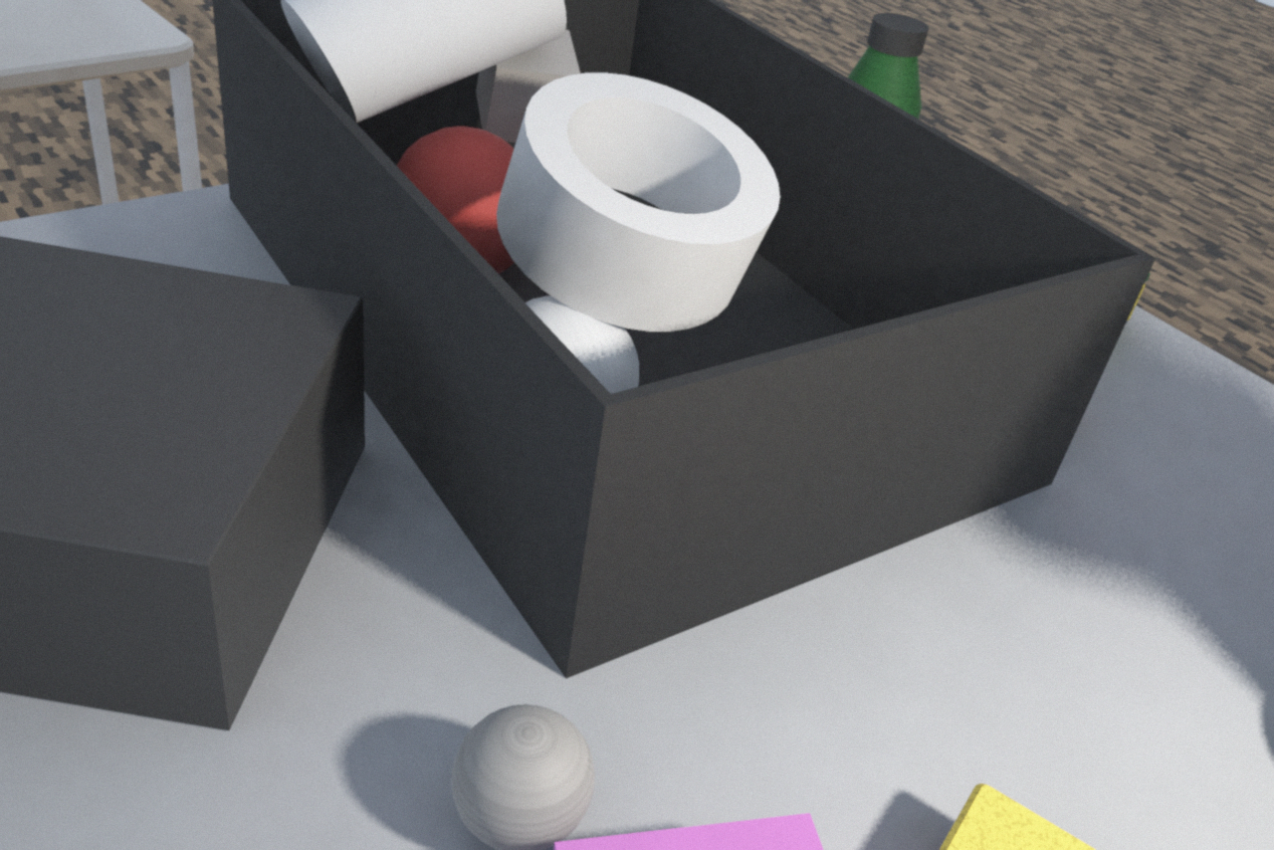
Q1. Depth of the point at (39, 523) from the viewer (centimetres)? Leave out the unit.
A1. 32.8

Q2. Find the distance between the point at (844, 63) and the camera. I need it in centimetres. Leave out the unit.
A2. 335.8

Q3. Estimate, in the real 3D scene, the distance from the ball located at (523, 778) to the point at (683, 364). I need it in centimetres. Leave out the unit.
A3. 27.9

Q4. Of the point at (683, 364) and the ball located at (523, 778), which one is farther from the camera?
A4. point at (683, 364)

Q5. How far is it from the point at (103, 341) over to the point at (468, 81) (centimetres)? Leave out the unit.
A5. 33.8

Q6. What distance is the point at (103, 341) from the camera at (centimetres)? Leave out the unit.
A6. 39.9

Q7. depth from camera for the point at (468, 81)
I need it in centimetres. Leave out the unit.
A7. 67.6

